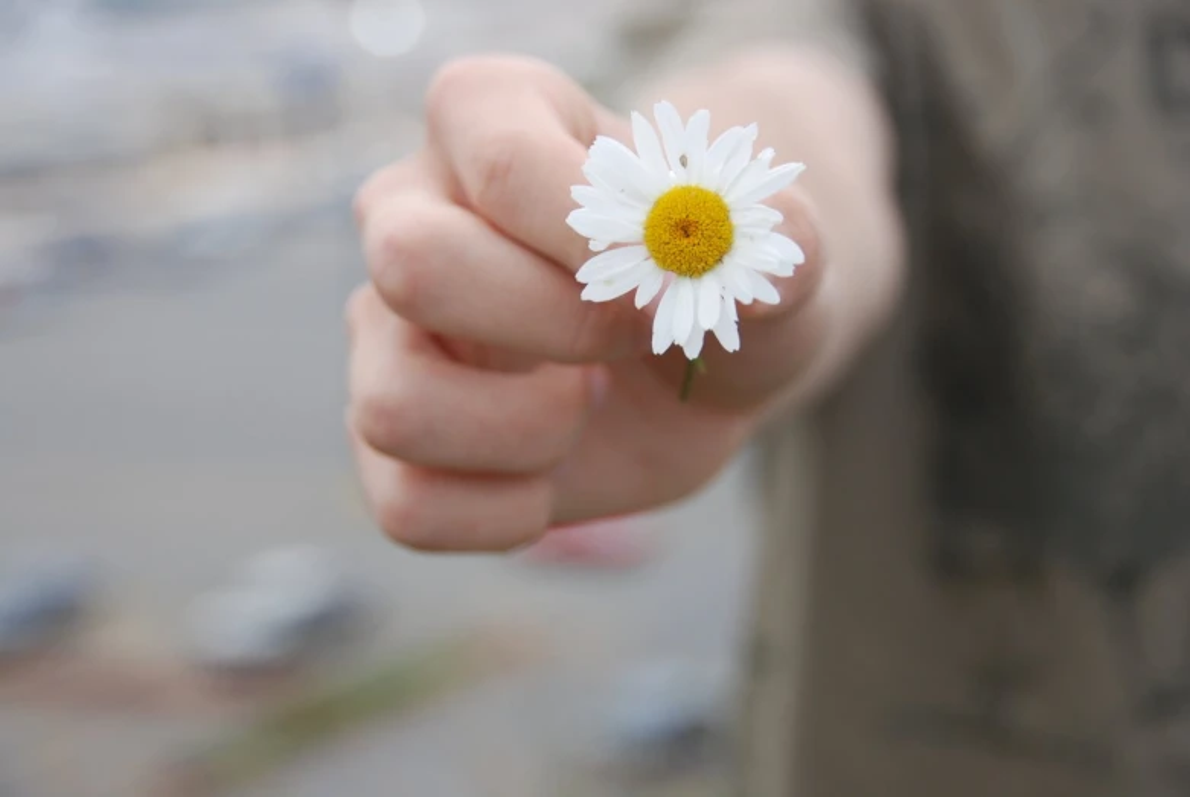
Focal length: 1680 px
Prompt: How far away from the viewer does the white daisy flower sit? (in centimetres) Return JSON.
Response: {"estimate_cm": 33.1}

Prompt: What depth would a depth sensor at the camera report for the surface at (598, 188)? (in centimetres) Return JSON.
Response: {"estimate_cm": 32.9}

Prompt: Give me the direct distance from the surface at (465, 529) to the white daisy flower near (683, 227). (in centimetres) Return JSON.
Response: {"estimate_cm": 9.1}

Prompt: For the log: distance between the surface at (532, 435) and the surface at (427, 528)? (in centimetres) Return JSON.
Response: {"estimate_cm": 3.3}

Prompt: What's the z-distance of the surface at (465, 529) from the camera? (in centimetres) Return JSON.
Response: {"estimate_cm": 37.7}

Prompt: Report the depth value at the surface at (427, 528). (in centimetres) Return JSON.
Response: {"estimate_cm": 37.6}

